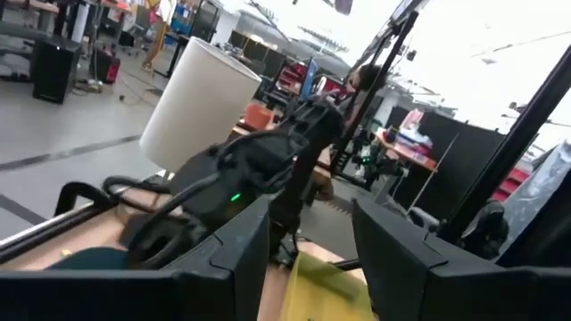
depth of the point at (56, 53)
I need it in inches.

111.7 in or so.

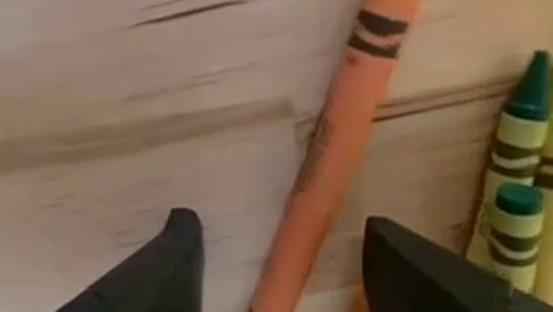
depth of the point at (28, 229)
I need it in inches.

3.6 in or so.

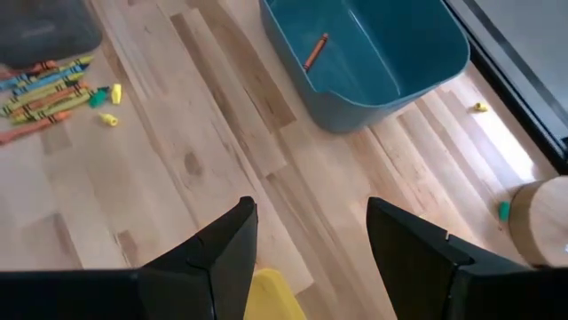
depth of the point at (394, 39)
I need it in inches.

16.7 in or so.

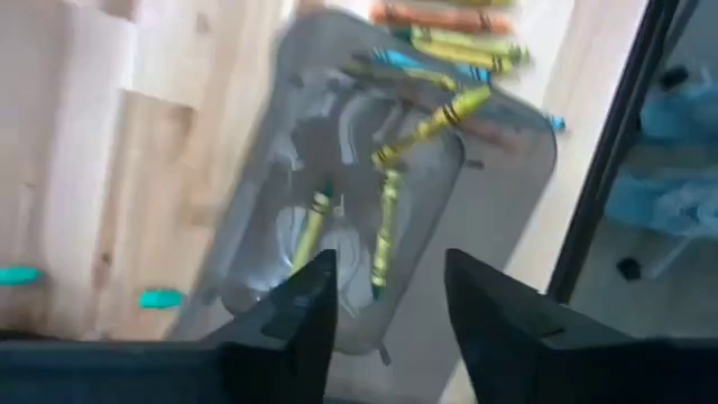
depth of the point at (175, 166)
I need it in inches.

9.0 in or so.

